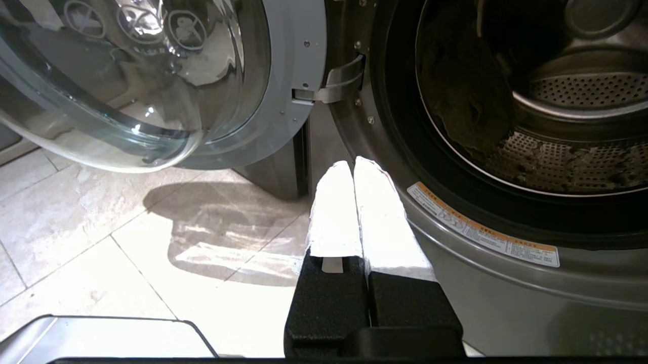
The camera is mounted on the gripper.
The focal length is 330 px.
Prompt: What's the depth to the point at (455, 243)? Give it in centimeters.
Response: 53.7 centimeters

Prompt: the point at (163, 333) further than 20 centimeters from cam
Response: yep

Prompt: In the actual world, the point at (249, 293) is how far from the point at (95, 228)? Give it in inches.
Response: 19.3 inches

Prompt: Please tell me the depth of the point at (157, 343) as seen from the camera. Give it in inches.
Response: 18.8 inches

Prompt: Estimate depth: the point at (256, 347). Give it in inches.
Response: 28.1 inches

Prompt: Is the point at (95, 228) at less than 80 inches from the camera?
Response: yep

